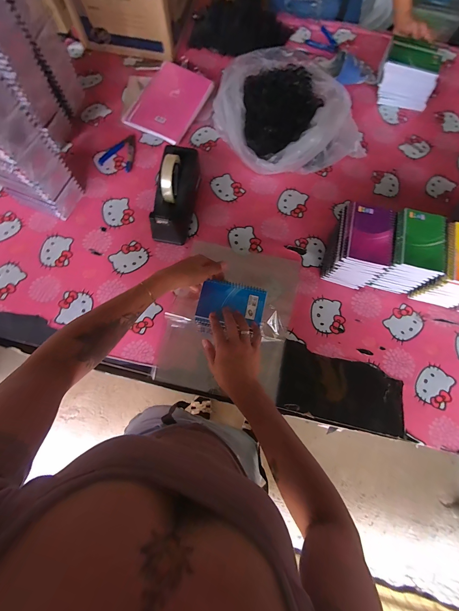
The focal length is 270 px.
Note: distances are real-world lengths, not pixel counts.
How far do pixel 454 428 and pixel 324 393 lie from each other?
10.49 inches

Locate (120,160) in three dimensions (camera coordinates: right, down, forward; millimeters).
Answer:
(-293, -388, 716)

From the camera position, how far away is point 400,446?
1407mm

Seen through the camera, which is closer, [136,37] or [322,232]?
[322,232]

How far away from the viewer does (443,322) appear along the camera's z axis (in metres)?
0.608

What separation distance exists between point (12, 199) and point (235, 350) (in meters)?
0.698

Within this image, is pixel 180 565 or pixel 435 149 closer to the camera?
pixel 180 565

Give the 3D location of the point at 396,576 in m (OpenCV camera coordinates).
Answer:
(0.781, 1.273, 1.254)

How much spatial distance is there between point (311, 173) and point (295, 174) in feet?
0.155

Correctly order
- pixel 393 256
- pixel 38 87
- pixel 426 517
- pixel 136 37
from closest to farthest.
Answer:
pixel 393 256, pixel 38 87, pixel 136 37, pixel 426 517

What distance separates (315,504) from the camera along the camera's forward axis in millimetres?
382

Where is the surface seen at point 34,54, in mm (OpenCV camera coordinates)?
(-438, -566, 601)

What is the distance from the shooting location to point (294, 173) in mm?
707

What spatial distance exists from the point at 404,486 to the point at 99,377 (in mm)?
1686

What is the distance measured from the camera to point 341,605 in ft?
0.936

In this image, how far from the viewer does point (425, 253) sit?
0.528 metres

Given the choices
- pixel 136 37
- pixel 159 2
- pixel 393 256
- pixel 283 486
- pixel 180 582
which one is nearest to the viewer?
pixel 180 582

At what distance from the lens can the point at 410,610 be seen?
1.073 metres

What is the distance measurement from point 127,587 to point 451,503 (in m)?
1.867

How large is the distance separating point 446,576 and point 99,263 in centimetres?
202.2

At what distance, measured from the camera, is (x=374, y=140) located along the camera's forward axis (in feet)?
2.509

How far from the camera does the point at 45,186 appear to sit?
1.882 ft
